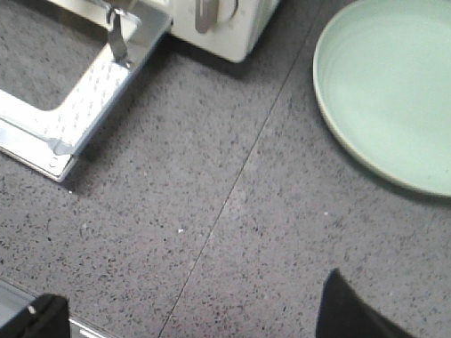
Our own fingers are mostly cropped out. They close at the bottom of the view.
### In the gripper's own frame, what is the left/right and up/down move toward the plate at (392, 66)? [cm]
You'd move 18cm right and 5cm up.

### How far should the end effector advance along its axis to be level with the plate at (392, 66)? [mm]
317mm.

